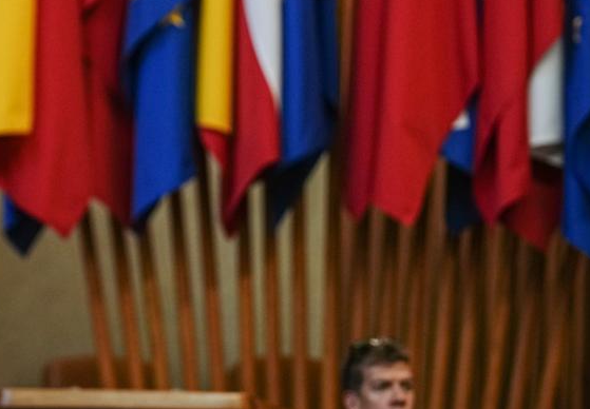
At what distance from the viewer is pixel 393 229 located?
43.1 feet

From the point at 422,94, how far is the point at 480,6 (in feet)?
1.65

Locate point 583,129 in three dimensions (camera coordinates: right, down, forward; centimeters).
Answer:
(94, -25, 1263)

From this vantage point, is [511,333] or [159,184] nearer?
[159,184]

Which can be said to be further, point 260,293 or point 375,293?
point 260,293

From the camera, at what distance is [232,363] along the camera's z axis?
15316 mm

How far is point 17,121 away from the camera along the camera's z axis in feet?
40.6

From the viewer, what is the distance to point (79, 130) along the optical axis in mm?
12537

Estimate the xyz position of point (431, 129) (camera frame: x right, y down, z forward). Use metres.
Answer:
(0.45, -0.25, 12.64)

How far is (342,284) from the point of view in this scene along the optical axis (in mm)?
13258

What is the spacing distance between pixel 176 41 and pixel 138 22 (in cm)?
14

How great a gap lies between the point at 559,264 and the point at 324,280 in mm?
858

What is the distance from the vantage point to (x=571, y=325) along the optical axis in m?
14.5

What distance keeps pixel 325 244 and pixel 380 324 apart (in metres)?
0.39

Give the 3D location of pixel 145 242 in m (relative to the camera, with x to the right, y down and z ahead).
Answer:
(-0.50, 0.13, 12.90)

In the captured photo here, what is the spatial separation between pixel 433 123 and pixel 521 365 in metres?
0.88

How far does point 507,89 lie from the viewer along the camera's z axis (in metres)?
12.6

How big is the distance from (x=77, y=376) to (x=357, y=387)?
325 cm

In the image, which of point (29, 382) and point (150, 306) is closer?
point (150, 306)

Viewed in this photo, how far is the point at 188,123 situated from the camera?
1267 cm

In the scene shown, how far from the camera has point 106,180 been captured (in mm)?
12759
